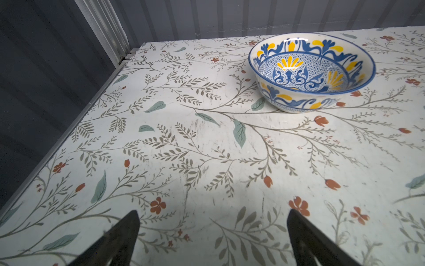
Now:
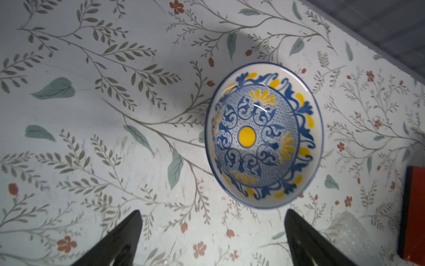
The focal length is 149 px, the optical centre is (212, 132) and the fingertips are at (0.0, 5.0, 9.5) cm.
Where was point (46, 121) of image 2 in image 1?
[150, 121]
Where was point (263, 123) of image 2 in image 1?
[302, 82]
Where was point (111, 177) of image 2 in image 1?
[190, 145]
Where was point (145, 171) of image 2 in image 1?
[215, 137]
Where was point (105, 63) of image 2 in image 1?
[181, 89]
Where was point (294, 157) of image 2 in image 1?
[346, 76]
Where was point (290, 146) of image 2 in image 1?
[337, 77]
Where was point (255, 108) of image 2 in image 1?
[289, 75]
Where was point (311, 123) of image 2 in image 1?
[340, 48]
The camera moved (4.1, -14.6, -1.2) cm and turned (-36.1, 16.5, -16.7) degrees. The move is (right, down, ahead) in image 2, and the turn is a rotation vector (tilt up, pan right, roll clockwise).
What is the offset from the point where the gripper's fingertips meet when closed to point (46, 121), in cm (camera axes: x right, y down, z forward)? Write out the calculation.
In image 1: (150, 121)
Lens distortion: small
With the camera's turn undone = (150, 121) rotated by (36.1, -16.5, 16.7) degrees = (77, -57)
Shift in y = -57 - 121 = -178 px
Pixels from centre = -57 - 132 = -189 px
Depth = (focal length * move down - pixels from centre * move ahead) / shift = (149 * (-14.6) - (-189) * (-1.2)) / (-178) = (-2175.4 - 226.8) / (-178) = -2402.2 / (-178) = 13.5 cm
Right of the camera = (x - centre x) * depth / focal length = (46 - 212) * 13.5 / 149 = -15.0 cm
Down from the camera = (y - centre y) * depth / focal length = (121 - 132) * 13.5 / 149 = -1.0 cm
Offset = (right, down, depth) - fingertips = (-15.0, -1.0, 13.5) - (0.0, 5.0, 9.5) = (-15.0, -6.0, 4.0) cm
Between the fingers? no
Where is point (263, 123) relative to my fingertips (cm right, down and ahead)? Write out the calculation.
In image 1: (302, 82)
Lens distortion: small
With the camera's turn undone = (302, 82) rotated by (36.1, -16.5, 16.7) degrees = (305, -10)
Shift in y = -10 - 123 = -133 px
Pixels from centre = -10 - 132 = -142 px
Depth = (focal length * move down - pixels from centre * move ahead) / shift = (149 * (-14.6) - (-142) * (-1.2)) / (-133) = (-2175.4 - 170.4) / (-133) = -2345.8 / (-133) = 17.6 cm
Right of the camera = (x - centre x) * depth / focal length = (263 - 212) * 17.6 / 149 = 6.0 cm
Down from the camera = (y - centre y) * depth / focal length = (123 - 132) * 17.6 / 149 = -1.1 cm
Offset = (right, down, depth) - fingertips = (6.0, -1.1, 17.6) - (0.0, 5.0, 9.5) = (6.0, -6.1, 8.1) cm
Between the fingers? no
